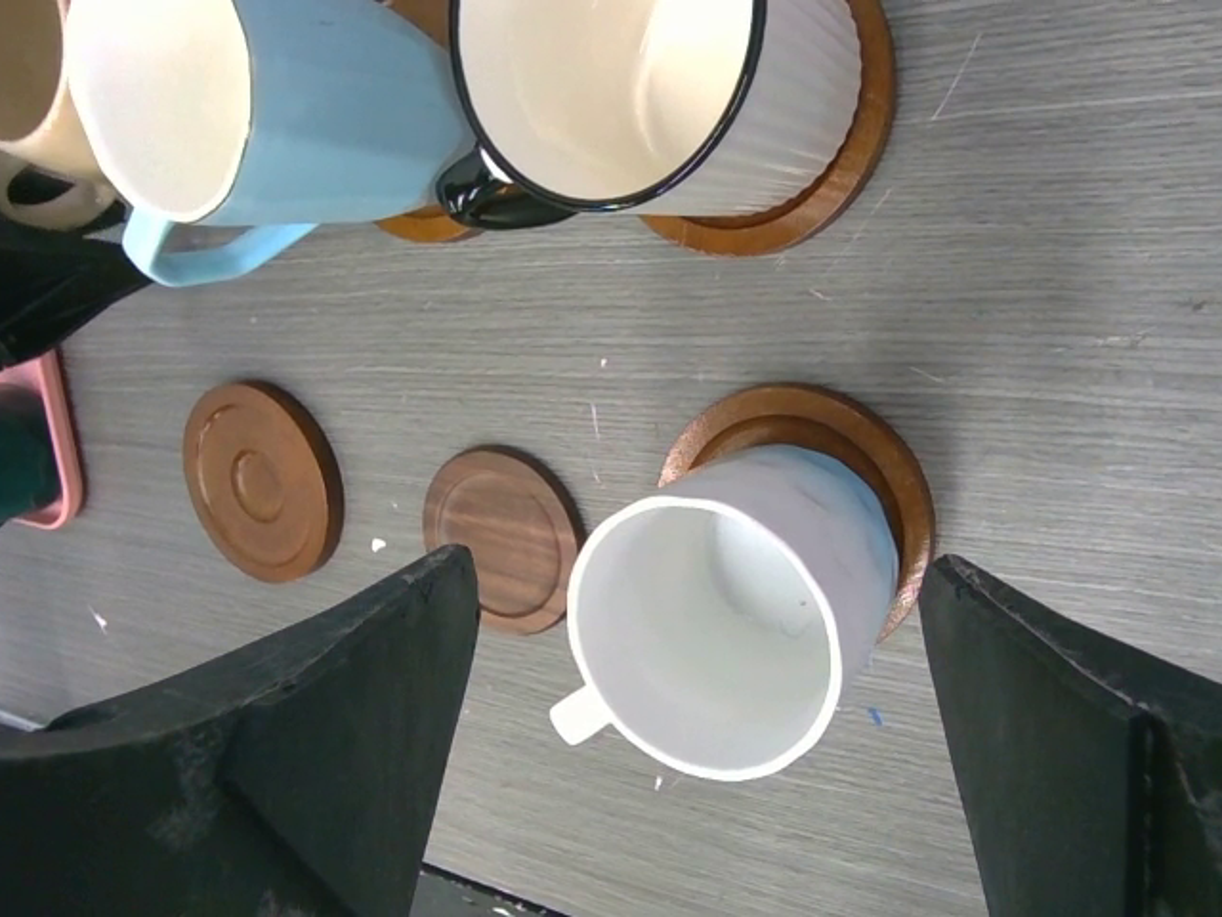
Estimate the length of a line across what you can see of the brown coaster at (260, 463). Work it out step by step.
Physical size ~ 10.8 cm
Edge pixels: (216, 387), (308, 572)
Apparent size = sqrt((308 - 216)**2 + (572 - 387)**2) = 207 px
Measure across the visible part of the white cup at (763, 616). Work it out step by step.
Physical size ~ 9.1 cm
Edge pixels: (575, 568), (873, 645)
Apparent size = sqrt((873 - 575)**2 + (645 - 568)**2) = 308 px
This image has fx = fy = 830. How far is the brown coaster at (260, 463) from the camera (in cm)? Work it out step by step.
Distance from the camera = focal length * physical size / apparent size = 830 * 10.8 / 207 = 43.3 cm
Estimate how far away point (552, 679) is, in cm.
39.5
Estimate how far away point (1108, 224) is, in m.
0.255
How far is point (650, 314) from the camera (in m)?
0.328
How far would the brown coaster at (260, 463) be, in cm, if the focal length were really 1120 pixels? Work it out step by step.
Distance from the camera = focal length * physical size / apparent size = 1120 * 10.8 / 207 = 58.4 cm
